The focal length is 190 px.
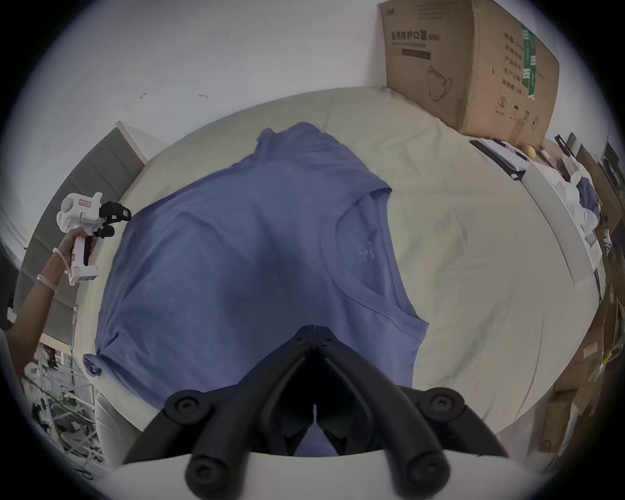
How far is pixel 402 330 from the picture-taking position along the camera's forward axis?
159mm

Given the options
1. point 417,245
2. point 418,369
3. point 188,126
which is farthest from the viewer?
point 188,126

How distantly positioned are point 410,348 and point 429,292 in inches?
2.48

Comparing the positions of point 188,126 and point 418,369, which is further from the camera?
point 188,126

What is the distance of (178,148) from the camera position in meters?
0.637

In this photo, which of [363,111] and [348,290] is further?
[363,111]

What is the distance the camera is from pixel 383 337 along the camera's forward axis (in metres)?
0.158

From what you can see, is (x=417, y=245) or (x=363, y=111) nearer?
(x=417, y=245)

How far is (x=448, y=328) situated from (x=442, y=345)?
18mm

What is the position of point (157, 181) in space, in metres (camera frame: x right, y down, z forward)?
(-0.547, -0.243, 0.476)

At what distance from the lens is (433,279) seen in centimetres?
17.7

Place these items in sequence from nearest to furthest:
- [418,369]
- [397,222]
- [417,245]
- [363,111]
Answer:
[418,369]
[417,245]
[397,222]
[363,111]

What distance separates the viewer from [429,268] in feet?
0.604

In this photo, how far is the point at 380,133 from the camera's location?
0.344 metres

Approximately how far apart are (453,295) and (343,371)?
0.174 meters

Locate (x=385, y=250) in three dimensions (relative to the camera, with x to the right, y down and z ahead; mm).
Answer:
(84, 0, 202)

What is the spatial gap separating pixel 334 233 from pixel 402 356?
154mm

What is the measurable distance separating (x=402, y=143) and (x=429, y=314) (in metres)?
0.333

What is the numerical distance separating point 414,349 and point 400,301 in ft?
0.169

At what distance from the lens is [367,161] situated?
0.959ft

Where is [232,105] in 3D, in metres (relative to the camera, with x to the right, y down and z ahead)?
(-0.404, -0.734, 0.694)

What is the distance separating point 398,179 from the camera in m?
0.260

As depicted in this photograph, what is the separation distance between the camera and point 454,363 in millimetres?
127
